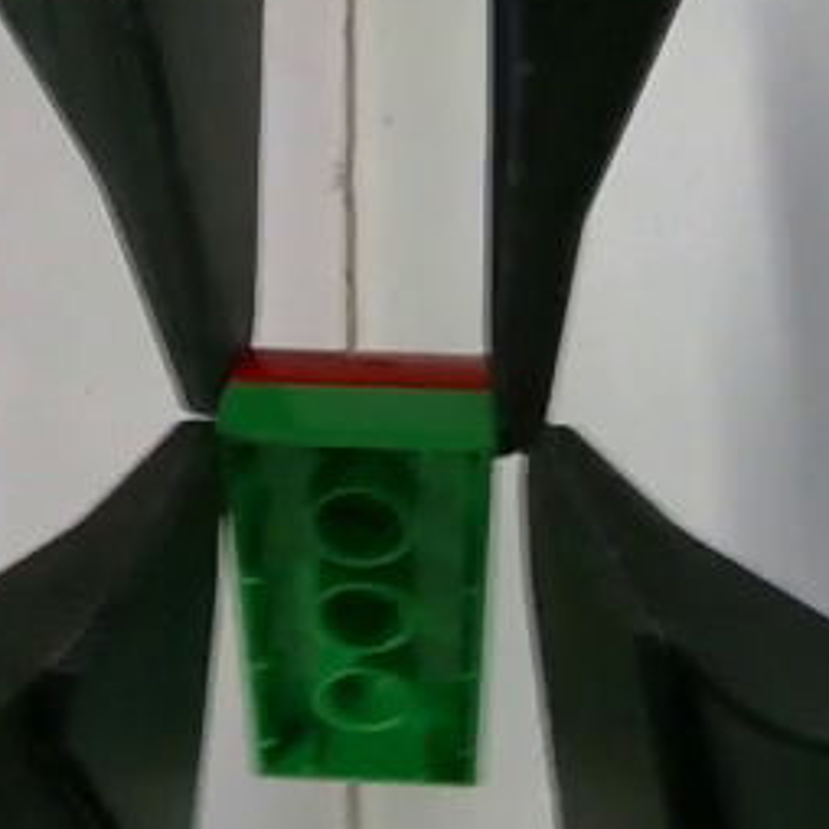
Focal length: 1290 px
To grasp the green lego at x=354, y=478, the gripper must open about 3.1 cm.
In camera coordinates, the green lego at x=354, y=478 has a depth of 15.2 cm.
